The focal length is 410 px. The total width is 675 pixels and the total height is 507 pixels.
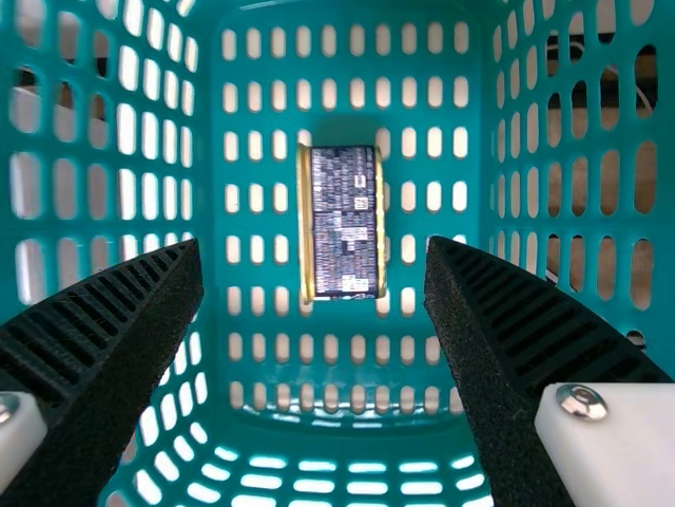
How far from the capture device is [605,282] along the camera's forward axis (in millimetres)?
175

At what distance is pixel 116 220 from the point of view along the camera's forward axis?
20.7cm

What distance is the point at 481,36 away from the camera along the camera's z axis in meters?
0.280

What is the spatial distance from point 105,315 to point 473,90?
274mm

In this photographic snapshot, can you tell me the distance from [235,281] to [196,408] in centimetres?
9.2

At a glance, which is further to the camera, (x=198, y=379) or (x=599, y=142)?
(x=198, y=379)

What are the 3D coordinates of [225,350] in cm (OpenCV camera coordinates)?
(-8.5, 7.8, 31.2)

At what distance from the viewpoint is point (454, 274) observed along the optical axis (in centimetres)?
11.1

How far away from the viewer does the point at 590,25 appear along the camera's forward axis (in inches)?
6.87

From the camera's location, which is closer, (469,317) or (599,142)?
(469,317)

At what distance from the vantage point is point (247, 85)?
0.296 meters

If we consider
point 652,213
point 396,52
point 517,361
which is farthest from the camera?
point 396,52

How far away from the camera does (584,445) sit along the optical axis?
2.37 inches

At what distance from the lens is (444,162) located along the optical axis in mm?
292

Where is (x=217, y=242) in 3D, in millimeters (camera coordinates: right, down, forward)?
(-89, -3, 305)

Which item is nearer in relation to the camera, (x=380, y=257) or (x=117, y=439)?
(x=117, y=439)

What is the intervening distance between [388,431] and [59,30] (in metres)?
0.308

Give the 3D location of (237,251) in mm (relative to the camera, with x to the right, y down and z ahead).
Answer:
(-74, 4, 306)

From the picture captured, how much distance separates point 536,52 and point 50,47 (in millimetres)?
233

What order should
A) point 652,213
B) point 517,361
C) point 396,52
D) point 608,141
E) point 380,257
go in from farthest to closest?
point 396,52 → point 380,257 → point 608,141 → point 652,213 → point 517,361

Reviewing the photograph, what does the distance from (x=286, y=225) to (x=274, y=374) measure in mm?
113

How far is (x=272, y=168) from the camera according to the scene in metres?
0.300

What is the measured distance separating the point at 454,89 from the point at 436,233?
102 millimetres
